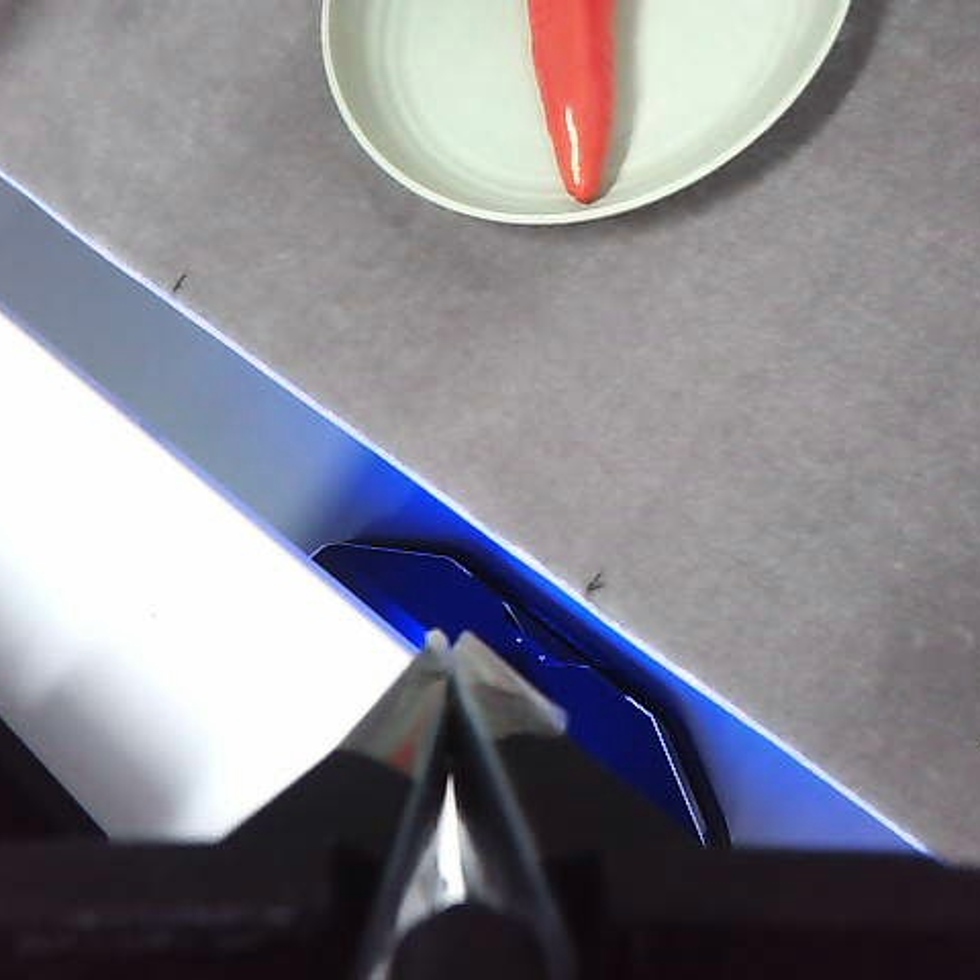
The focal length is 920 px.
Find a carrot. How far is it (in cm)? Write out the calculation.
Position in the image: (584, 148)
Opposite edges: (542, 102), (613, 102)
Span in the image = 613 − 542 = 71 px
Real span ≈ 2.6 cm
Distance from the camera = focal length × real span / span in the image = 920 × 2.6 / 71 = 33.7 cm
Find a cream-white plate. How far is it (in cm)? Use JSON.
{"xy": [429, 76], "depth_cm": 37.6}
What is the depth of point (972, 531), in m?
0.29
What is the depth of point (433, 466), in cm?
34.6
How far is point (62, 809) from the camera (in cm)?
37.4
